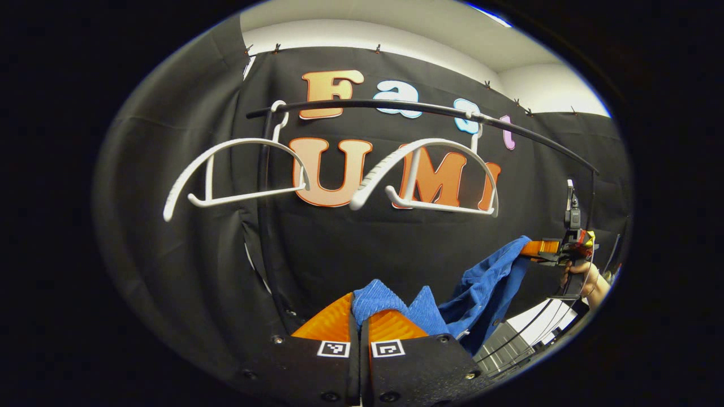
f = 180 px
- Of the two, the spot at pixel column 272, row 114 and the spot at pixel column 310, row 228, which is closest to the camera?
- the spot at pixel column 272, row 114
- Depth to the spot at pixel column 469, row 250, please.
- 84 cm
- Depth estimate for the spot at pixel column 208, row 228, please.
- 47 cm
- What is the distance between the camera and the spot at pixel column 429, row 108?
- 22 cm
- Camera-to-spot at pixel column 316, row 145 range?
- 64 cm
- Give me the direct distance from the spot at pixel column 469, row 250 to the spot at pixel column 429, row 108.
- 91 cm
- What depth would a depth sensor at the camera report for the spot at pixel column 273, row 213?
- 72 cm
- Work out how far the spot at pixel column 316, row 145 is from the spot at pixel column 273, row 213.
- 38 cm
